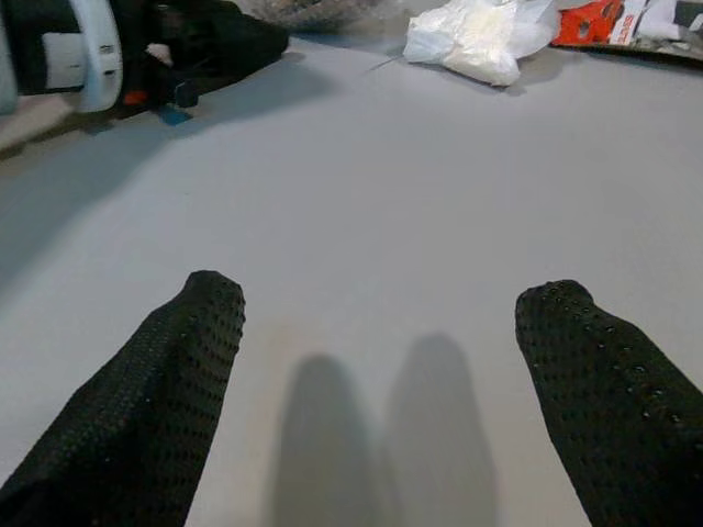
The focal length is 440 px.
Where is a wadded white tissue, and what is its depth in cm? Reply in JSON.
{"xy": [477, 38], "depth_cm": 22.7}
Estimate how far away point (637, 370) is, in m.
0.064
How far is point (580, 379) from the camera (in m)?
0.074
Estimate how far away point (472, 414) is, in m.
0.115
